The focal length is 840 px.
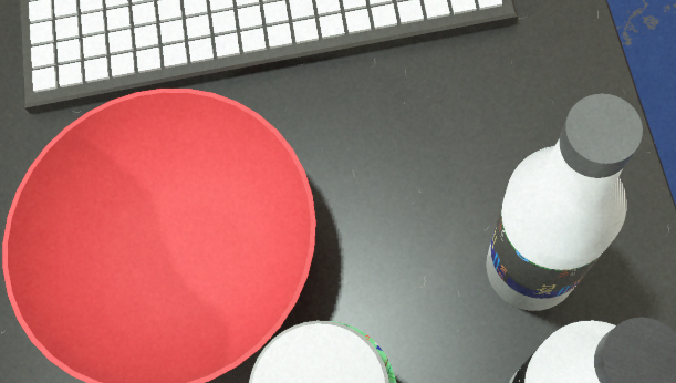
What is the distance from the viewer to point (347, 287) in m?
0.553

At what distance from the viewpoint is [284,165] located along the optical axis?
20.96 inches

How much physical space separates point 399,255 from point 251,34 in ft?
0.626

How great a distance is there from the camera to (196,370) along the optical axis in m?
0.509

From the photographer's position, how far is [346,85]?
0.601 m

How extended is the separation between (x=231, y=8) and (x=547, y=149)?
298 millimetres

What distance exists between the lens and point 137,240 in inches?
22.59

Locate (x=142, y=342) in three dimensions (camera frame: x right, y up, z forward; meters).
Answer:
(-0.125, -0.097, 0.540)

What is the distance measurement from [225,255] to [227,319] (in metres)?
0.044

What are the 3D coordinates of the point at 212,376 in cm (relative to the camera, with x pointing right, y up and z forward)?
(-7.1, -10.5, 47.4)

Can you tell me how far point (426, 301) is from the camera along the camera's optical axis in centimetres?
54.5

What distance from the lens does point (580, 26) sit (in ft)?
1.963

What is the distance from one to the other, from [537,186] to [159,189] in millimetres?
289

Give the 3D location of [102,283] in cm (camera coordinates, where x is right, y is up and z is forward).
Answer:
(-15.6, -6.1, 55.9)

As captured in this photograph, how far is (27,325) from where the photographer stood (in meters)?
0.494

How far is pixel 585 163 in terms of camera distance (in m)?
0.329
